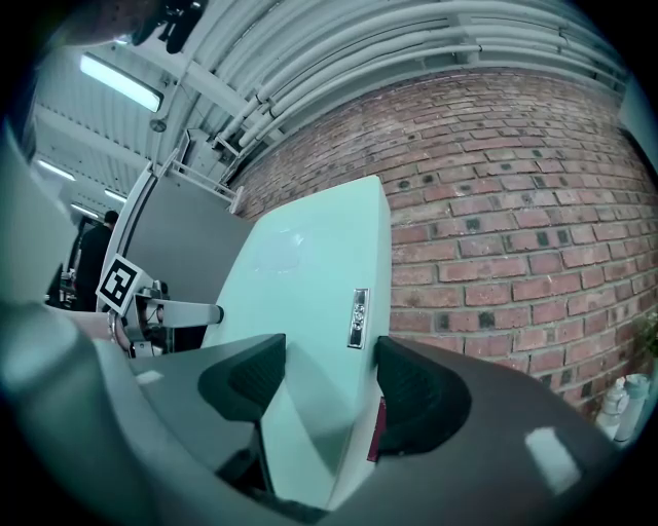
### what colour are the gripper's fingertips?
the fingertips are black.

### What depth does the camera see the spot at pixel <352, 318> at?
89 mm

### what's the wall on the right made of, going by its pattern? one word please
brick

### The small metal plate at <358, 316> from the spot at pixel <439, 181>, distance?
503 mm

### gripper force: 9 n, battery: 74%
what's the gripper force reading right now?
the gripper force is 9 n.

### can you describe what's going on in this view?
a gripper is reaching toward a pale mint-green object with rounded corners and a small shiny metal piece on its front. there's a brick wall on the right, with white pipes and lights up by the ceiling. someone in dark clothes is off in the background on the left.

### Which is the far one, the spot at pixel <366, 333> or the spot at pixel <422, 311>?
the spot at pixel <422, 311>

### How far into the scene is the small metal plate at <358, 316>, counting from the camera?
89 mm

